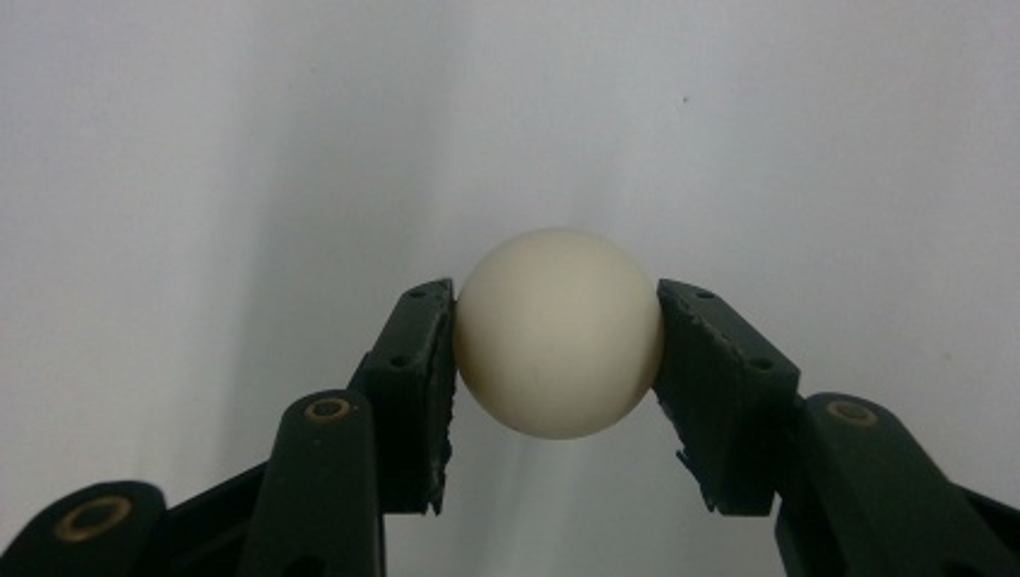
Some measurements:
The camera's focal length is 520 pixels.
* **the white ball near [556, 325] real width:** 3.4 centimetres.
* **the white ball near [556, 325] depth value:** 7.8 centimetres.
